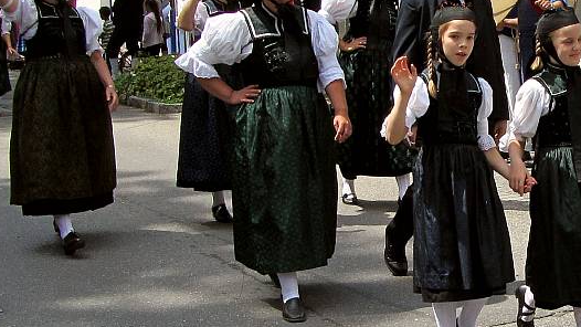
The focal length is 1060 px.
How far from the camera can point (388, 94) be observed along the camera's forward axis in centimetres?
781

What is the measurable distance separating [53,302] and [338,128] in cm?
189

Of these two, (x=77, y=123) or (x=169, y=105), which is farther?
(x=169, y=105)

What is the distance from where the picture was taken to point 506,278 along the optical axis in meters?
4.64

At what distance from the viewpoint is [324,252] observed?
18.8 ft

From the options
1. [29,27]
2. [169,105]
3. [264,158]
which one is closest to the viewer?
[264,158]

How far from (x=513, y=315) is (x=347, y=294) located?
1.00 m

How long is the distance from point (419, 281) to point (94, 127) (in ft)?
10.7

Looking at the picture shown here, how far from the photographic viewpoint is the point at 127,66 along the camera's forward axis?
2101cm

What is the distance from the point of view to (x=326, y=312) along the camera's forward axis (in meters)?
5.78

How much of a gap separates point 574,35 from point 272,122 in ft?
5.59

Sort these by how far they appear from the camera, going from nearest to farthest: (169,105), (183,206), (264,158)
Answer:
1. (264,158)
2. (183,206)
3. (169,105)

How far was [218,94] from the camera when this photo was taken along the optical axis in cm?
585

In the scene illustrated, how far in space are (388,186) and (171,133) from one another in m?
4.62

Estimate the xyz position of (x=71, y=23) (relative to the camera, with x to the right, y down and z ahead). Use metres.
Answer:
(-1.45, -0.93, 7.13)

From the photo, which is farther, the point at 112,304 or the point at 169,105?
the point at 169,105

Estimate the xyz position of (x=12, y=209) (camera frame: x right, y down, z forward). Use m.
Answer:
(-2.26, 0.37, 8.85)

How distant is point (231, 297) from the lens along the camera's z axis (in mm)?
6093

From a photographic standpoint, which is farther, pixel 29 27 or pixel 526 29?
pixel 526 29

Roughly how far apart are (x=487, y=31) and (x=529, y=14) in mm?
3983

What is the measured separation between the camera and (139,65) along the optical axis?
56.3 feet

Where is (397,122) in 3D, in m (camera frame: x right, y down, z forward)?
(0.45, -0.18, 4.51)

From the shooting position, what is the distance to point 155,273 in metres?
6.67
